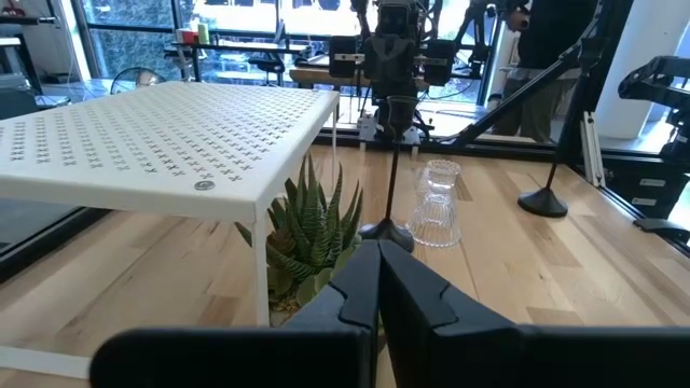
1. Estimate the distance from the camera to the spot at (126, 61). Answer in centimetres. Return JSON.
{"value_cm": 391.9}
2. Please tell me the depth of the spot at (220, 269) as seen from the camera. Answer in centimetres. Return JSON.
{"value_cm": 39.7}
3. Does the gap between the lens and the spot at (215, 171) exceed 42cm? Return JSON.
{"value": false}
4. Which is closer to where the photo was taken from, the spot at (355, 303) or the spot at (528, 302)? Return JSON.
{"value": "spot at (355, 303)"}
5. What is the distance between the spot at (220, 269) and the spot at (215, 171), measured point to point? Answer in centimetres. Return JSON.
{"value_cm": 22.5}
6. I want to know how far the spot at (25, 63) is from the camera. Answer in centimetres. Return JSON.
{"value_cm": 332.4}
